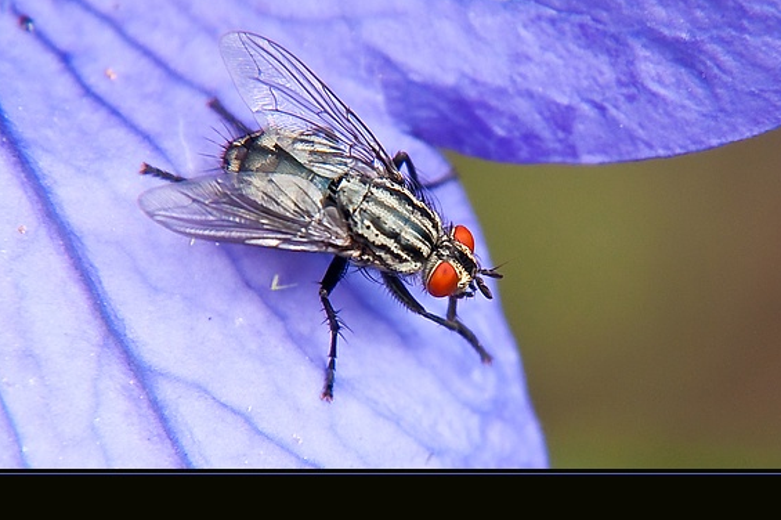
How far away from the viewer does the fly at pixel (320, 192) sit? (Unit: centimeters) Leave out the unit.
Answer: 6.7
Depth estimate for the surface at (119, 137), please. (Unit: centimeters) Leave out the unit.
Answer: 6.2
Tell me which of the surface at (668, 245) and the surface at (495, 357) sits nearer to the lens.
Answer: surface at (495, 357)
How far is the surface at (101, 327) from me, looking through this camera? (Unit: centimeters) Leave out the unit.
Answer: 6.0
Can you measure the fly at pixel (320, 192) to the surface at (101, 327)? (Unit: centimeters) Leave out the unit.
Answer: 1.0
